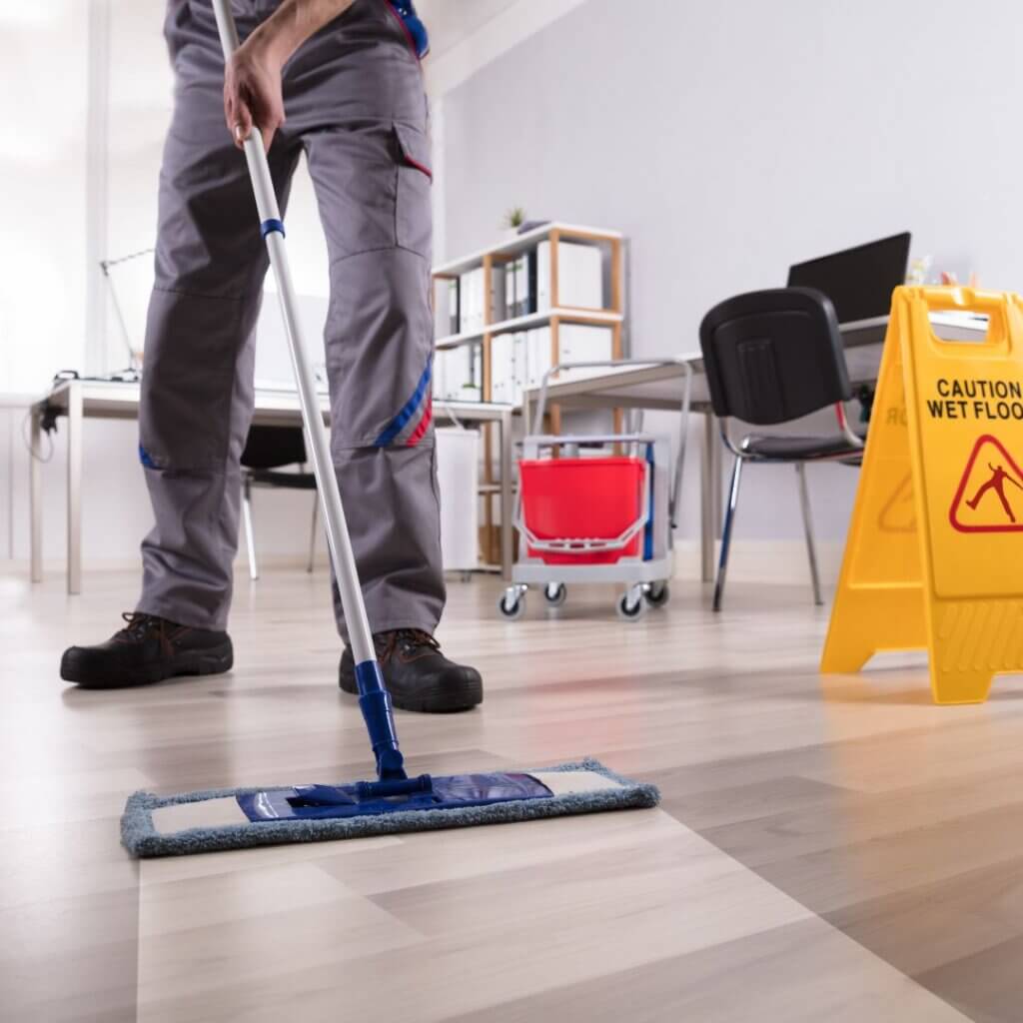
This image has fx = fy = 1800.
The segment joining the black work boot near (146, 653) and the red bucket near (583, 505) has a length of 152.0 centimeters.
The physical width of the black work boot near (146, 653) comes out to 10.3 centimeters.
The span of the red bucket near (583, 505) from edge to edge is 27.0 centimeters.
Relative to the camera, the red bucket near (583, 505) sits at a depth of 402.4 centimeters.
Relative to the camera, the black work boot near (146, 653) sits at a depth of 269.9 centimeters.
